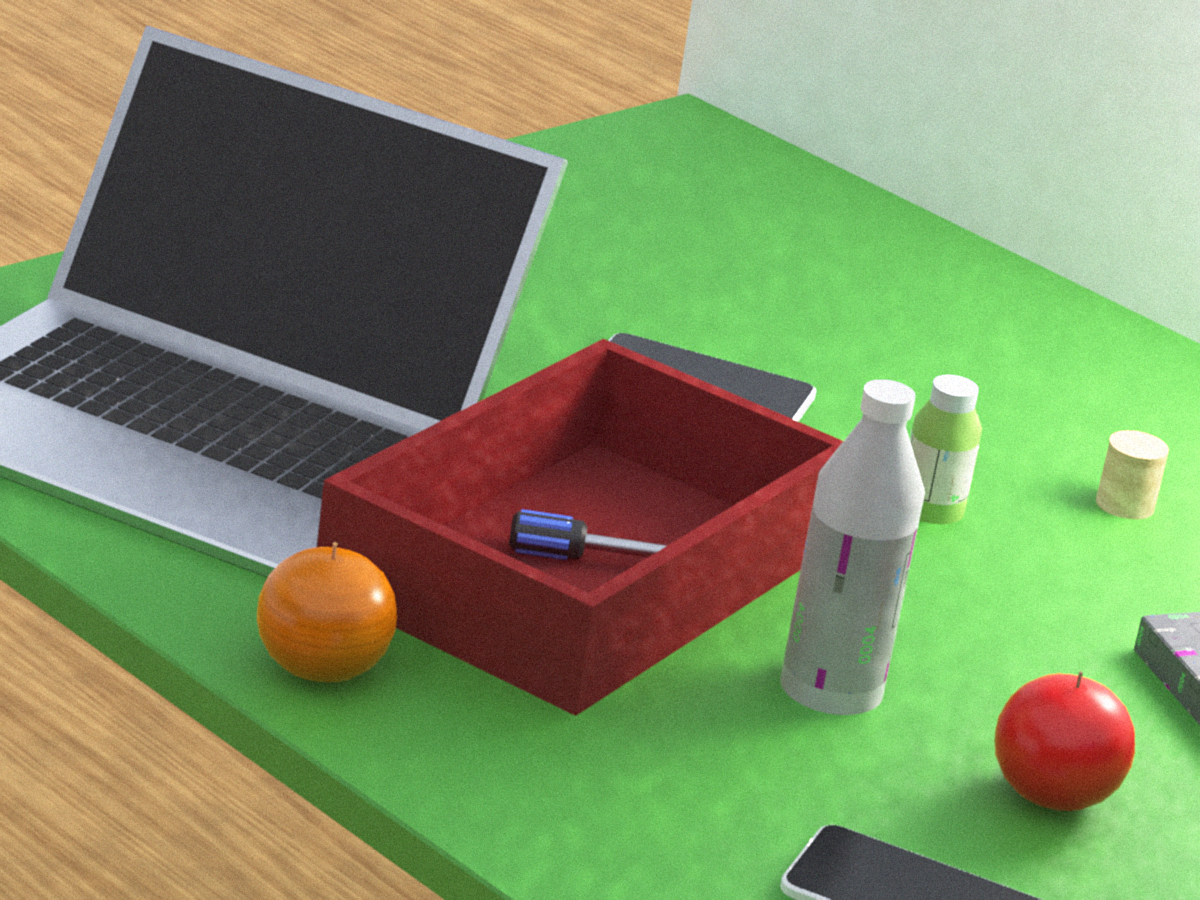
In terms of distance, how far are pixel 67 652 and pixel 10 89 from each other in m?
1.583

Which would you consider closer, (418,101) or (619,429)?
(619,429)

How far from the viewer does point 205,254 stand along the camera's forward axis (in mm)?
2367

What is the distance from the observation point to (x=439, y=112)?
5.259m

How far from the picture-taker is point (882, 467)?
6.589ft

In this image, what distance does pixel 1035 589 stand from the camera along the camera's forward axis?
2247 mm

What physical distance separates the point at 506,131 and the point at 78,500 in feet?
10.205

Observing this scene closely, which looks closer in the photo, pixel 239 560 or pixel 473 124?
pixel 239 560

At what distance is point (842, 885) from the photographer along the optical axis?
6.228ft

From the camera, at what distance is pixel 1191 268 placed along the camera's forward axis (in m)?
2.617

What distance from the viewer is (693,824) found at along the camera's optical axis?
1.947 meters

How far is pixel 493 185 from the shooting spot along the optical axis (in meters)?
2.308

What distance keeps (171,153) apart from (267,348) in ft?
0.521

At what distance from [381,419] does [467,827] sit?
18.16 inches

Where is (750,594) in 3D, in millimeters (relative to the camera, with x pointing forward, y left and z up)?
(2175, -95, -91)

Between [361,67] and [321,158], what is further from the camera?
[361,67]

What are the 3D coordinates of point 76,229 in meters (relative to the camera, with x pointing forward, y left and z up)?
(2.401, 0.364, 0.153)
